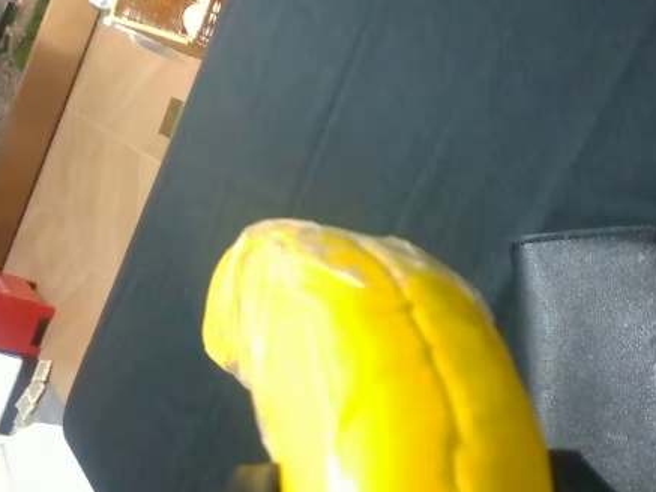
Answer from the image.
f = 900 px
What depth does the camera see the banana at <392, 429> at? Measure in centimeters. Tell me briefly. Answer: Seen from the camera, the banana at <392, 429> lies at a depth of 8.9 cm.
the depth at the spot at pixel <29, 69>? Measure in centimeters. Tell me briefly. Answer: The camera is separated from the spot at pixel <29, 69> by 365.0 cm.
